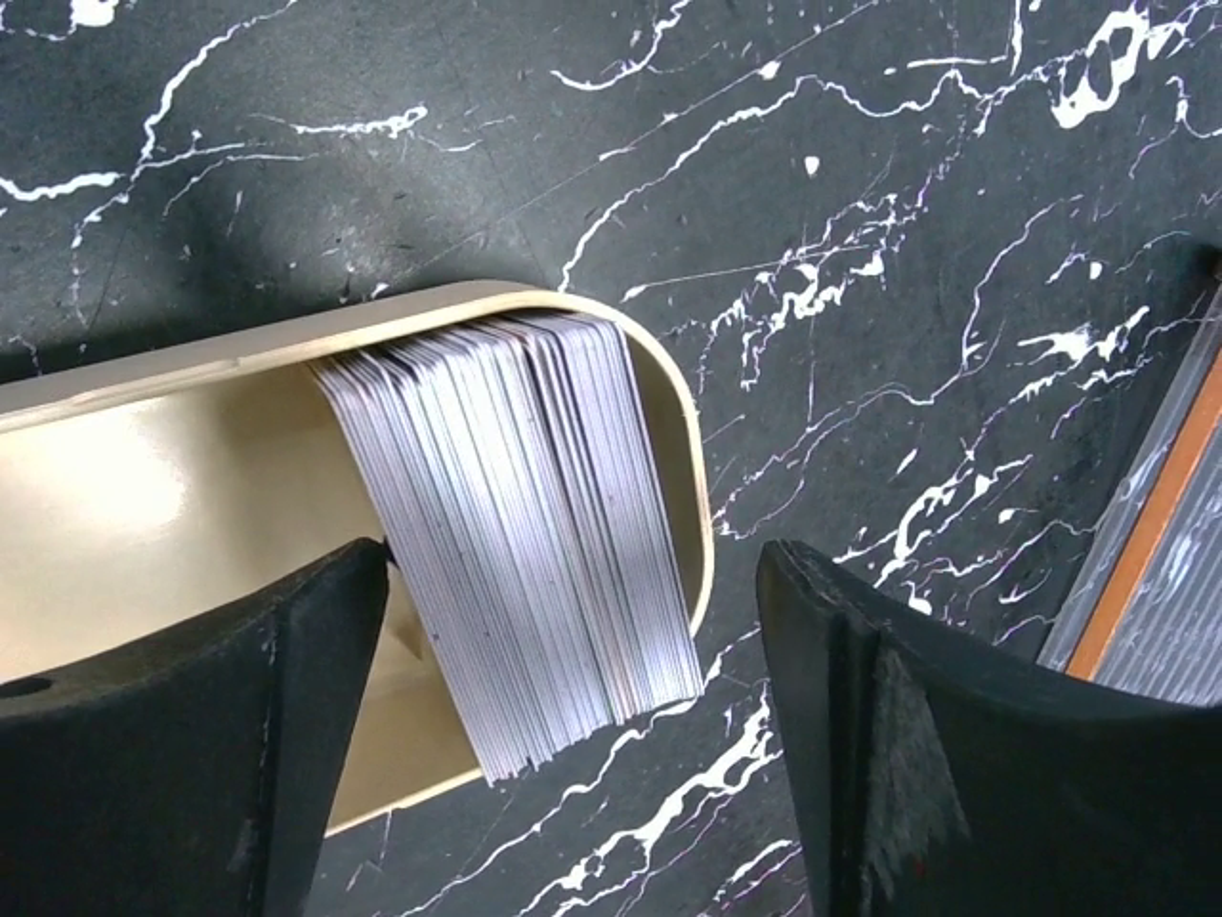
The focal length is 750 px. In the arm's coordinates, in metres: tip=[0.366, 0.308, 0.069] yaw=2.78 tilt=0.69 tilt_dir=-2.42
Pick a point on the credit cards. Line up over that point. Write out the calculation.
Credit cards: at (526, 516)
Where the gripper would land: (571, 550)
Error right in the image ~ -0.012 m
Error up in the image ~ 0.012 m
Image right, in the arm's axes = (cos(yaw), sin(yaw)) = (cos(2.78), sin(2.78)) = (-0.935, 0.354)
Image up, in the arm's axes = (-sin(yaw), cos(yaw)) = (-0.354, -0.935)
Move = error right * image right + error up * image up = -0.012 * (-0.935, 0.354) + 0.012 * (-0.354, -0.935) = (0.007, -0.015) m
Target = tip + move = (0.366, 0.308) + (0.007, -0.015) = (0.373, 0.293) m
Length of the move = sqrt(0.007**2 + (-0.015)**2) = 0.017 m
Lined up before moving (within 0.02 m)? 0.017 < 0.02, so yes
